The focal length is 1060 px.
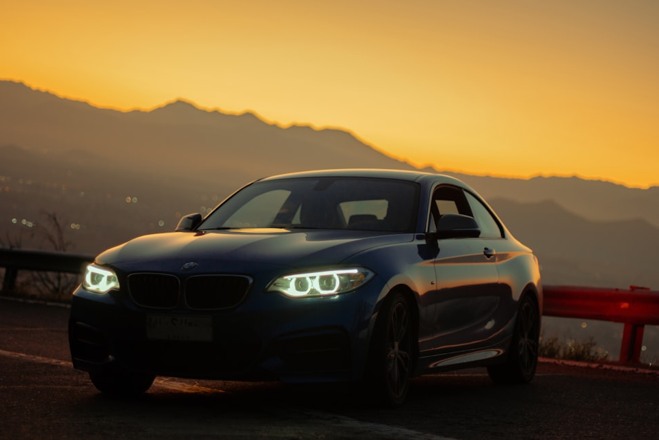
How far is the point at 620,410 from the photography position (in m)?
7.85

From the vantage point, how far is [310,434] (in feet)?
18.3

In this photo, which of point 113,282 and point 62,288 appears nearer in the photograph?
point 113,282

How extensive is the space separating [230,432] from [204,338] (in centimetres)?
72

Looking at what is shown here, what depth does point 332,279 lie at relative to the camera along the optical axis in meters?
6.21

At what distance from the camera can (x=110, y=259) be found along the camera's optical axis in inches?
264

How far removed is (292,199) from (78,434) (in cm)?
305

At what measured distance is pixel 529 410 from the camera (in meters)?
7.39

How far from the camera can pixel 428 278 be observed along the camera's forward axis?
7.21m

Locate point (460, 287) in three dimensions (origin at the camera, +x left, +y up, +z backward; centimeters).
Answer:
(-96, -49, -779)

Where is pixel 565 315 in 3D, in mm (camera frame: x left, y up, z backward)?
(-2844, -1144, -12822)

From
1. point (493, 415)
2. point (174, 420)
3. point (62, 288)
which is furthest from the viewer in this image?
point (62, 288)

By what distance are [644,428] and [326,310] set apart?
240cm

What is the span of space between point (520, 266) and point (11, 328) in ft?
18.9

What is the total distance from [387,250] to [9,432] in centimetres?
259

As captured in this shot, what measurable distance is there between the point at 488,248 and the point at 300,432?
134 inches

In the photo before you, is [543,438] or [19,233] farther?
[19,233]

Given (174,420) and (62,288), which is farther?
(62,288)

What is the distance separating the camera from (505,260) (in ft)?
29.2

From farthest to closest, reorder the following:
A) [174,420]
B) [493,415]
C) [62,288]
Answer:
[62,288], [493,415], [174,420]

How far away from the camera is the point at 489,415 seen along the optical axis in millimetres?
6932

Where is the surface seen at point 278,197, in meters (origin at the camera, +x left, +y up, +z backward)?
(0.39, 0.17, -8.16)

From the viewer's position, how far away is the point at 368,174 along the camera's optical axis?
8212 mm
